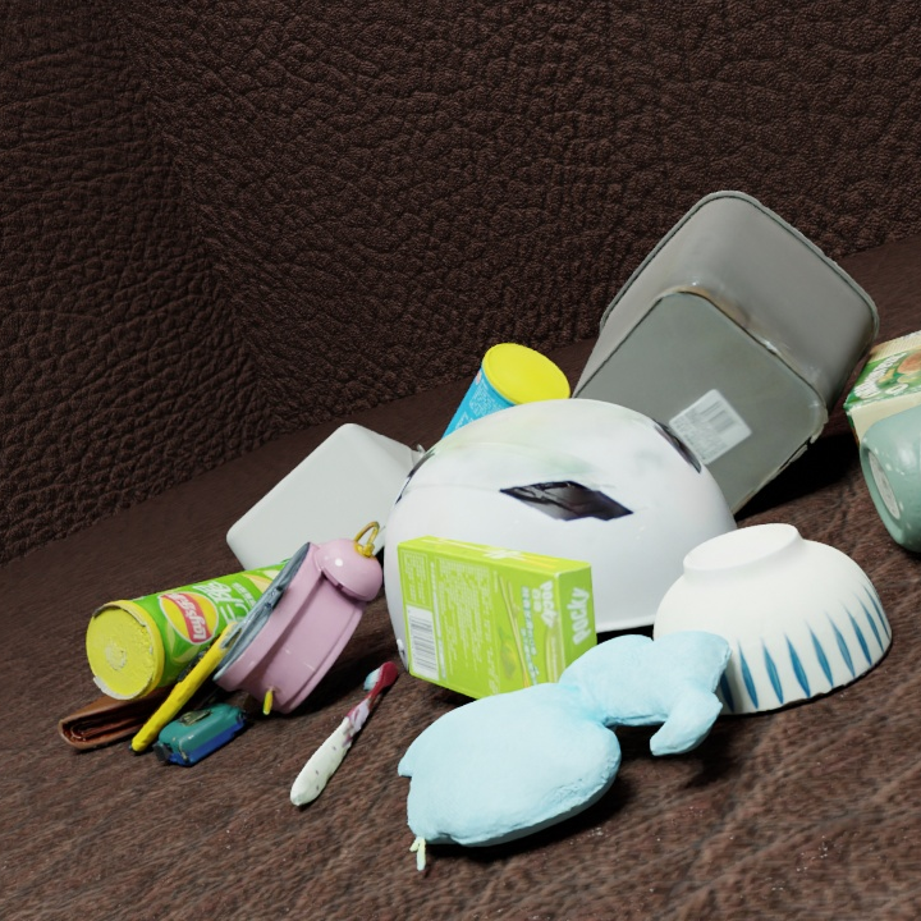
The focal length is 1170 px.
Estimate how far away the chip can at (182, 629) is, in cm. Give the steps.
Edge pixels: (89, 621), (274, 578)
True span across the view ≈ 14.9 cm
Apparent span = √((274 − 89)² + (621 − 578)²) = 190 px
Distance = focal length × true span ÷ apparent span = 1170 × 14.9 ÷ 190 = 91.8 cm
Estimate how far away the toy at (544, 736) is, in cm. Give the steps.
Edge pixels: (407, 811), (726, 667)
True span across the view ≈ 16.0 cm
Apparent span = √((726 − 407)² + (811 − 667)²) = 350 px
Distance = focal length × true span ÷ apparent span = 1170 × 16.0 ÷ 350 = 53.5 cm
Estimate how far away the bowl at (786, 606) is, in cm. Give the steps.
Edge pixels: (653, 624), (889, 624)
True span across the view ≈ 11.9 cm
Apparent span = 889 − 653 = 236 px
Distance = focal length × true span ÷ apparent span = 1170 × 11.9 ÷ 236 = 59.0 cm
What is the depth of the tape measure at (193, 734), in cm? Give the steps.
Edge pixels: (160, 758), (238, 707)
True span across the view ≈ 6.5 cm
Apparent span = √((238 − 160)² + (758 − 707)²) = 93 px
Distance = focal length × true span ÷ apparent span = 1170 × 6.5 ÷ 93 = 81.8 cm
